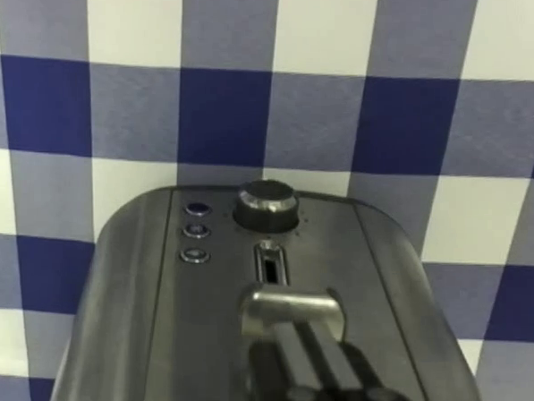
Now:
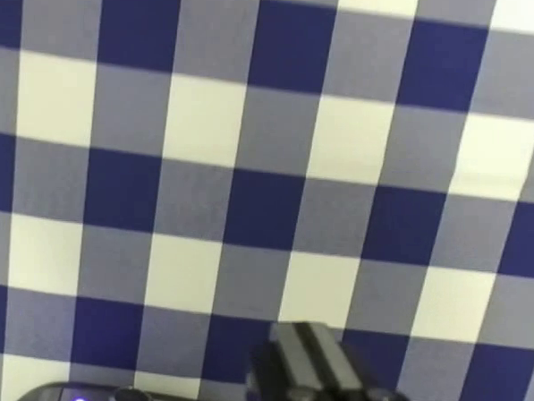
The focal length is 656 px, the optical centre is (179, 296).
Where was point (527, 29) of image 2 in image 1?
out of view
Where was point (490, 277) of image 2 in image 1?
out of view
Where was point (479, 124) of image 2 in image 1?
out of view
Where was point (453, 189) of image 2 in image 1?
out of view
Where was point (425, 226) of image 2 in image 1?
out of view
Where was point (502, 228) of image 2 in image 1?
out of view
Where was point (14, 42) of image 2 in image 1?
out of view
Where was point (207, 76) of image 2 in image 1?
out of view
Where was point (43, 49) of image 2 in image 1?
out of view
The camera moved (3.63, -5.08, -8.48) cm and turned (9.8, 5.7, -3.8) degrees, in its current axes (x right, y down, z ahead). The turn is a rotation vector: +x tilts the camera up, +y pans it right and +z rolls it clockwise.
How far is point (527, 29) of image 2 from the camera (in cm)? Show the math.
Match in image 1: out of view, so can't triangulate
Depth ≈ 34.2 cm
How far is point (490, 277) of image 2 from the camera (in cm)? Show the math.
Match in image 1: out of view, so can't triangulate
Depth ≈ 38.4 cm
